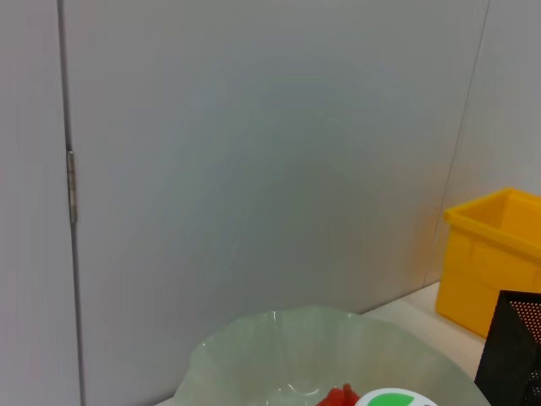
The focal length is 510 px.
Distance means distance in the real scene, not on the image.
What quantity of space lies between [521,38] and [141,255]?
1.509 ft

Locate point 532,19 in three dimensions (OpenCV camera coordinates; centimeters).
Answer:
(28.5, -19.7, 55.1)

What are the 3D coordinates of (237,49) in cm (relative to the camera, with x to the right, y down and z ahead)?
(-1.7, -10.2, 33.7)

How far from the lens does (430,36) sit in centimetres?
45.5

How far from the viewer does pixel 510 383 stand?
14.36 inches

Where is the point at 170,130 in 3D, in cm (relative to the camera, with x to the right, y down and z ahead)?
(-6.0, -4.7, 32.7)

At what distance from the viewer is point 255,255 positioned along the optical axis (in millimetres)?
415

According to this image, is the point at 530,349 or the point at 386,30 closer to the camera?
the point at 530,349

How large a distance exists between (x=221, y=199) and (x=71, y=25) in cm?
15.2

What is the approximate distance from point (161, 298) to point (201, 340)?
0.06m

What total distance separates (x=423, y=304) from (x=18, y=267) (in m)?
0.43

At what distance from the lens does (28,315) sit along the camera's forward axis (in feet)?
1.02

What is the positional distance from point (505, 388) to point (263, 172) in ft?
0.77

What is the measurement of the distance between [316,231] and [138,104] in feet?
0.67

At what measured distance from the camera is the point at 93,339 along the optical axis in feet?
1.14

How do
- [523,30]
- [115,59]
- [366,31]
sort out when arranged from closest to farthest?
1. [115,59]
2. [366,31]
3. [523,30]

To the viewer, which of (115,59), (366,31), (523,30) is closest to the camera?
(115,59)

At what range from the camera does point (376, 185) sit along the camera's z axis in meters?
0.48

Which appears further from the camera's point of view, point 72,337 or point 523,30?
point 523,30

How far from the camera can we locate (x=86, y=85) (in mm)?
285

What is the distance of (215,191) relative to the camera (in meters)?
0.37

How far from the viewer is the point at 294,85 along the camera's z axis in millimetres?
377
